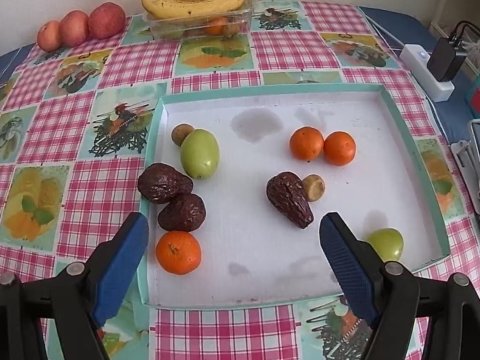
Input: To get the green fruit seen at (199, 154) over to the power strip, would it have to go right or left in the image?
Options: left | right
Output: right
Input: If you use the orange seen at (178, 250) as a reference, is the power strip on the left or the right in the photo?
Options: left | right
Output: right
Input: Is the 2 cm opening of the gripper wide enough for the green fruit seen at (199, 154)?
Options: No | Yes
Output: No
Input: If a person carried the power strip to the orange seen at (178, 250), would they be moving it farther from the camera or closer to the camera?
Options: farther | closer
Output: closer
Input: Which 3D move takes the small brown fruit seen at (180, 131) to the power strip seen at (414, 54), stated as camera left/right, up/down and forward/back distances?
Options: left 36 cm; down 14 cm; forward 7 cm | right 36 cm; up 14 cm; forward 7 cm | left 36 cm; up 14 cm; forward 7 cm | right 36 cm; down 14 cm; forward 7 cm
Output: right 36 cm; up 14 cm; forward 7 cm
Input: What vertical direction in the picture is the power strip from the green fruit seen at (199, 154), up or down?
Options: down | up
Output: up
